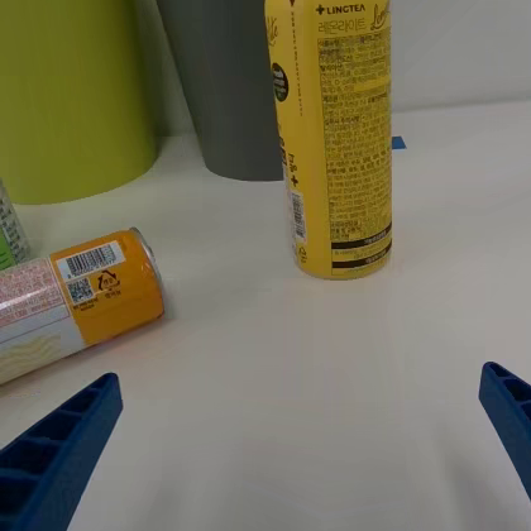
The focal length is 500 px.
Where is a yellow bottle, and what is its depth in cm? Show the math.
Location: (331, 75)
Endpoints: (272, 74), (389, 66)
Size in pixels = sqrt((389 - 272)^2 + (74 - 66)^2) = 117 px
Real size ≈ 5.9 cm
Distance from the camera = focal length * real size / size in pixels = 500 * 5.9 / 117 = 25.2 cm
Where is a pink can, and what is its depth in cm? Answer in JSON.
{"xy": [76, 295], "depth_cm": 23.9}
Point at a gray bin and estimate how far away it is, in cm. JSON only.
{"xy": [221, 24], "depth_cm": 36.8}
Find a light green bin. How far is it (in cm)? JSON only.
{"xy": [65, 49], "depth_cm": 38.6}
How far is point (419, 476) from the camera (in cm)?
18.5
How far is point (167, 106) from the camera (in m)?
0.55
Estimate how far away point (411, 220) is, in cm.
35.6
